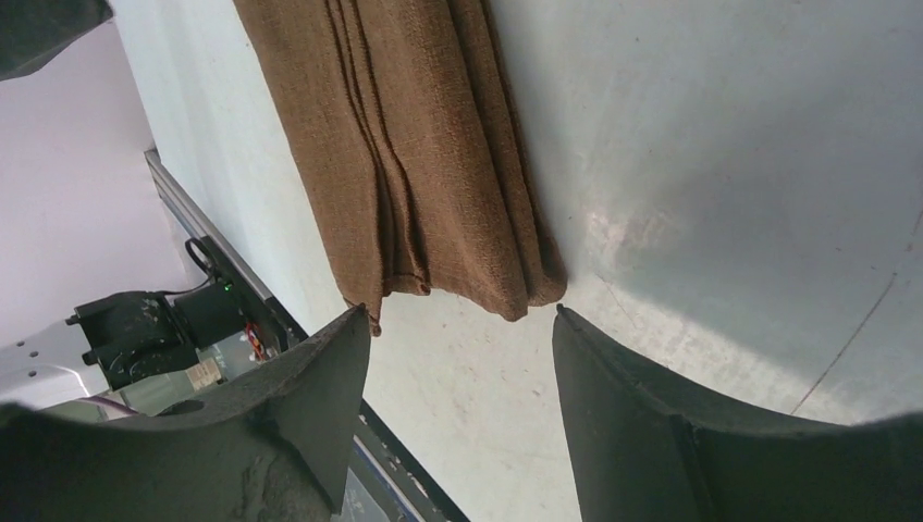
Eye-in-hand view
> Robot, how far forward along the gripper's axis is the cloth located at (x=382, y=70) from your fingertips, in cm? Use a full sentence.
For the fingertips to be even with the cloth located at (x=382, y=70), the arm must advance 8.9 cm.
> Horizontal alignment with the cloth located at (x=382, y=70) requires moving which way, left or right? Use a full sentence.
The cloth located at (x=382, y=70) is positioned to the gripper's left.
